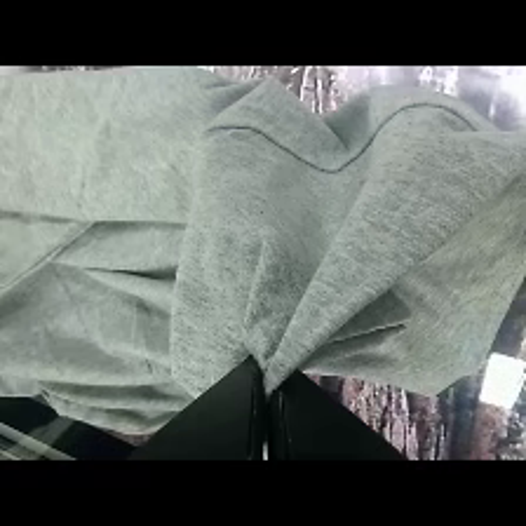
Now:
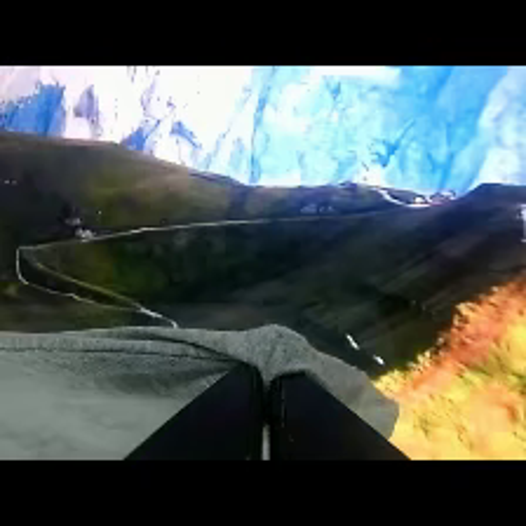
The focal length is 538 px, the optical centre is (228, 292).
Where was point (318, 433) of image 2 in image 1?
on the gripper
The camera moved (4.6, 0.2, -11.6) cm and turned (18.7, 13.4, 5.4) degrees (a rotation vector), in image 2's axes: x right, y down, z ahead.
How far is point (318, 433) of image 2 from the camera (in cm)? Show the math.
Same point in image 1: it moves with the camera, so can't triangulate
Depth ≈ 11.2 cm
